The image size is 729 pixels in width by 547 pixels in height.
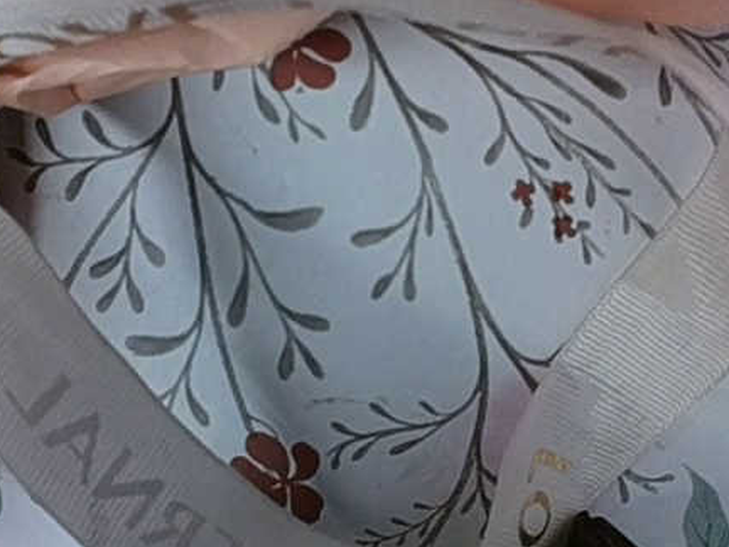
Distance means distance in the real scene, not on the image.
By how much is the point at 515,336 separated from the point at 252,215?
4.7cm

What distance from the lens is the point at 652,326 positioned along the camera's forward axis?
87mm

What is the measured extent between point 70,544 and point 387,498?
7.2 centimetres

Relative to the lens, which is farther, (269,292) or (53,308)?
(269,292)

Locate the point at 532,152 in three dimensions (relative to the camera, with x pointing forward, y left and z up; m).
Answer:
(0.087, -0.026, 0.019)

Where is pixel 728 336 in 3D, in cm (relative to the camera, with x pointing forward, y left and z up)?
(8.6, -6.3, -1.1)

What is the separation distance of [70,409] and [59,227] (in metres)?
0.041

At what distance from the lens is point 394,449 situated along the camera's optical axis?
0.095m

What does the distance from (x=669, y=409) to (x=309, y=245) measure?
68mm

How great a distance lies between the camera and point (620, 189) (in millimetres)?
86

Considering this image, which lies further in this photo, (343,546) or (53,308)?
(343,546)

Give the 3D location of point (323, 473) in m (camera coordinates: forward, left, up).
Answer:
(0.097, 0.007, -0.035)

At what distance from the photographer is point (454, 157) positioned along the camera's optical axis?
3.46 inches

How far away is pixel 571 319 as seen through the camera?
8.9cm

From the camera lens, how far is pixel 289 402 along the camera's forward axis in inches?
3.76

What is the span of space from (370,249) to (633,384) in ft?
0.163

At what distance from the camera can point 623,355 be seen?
0.088 meters

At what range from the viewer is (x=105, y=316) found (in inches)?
3.81

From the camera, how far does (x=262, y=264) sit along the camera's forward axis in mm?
93

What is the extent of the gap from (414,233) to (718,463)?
72 millimetres
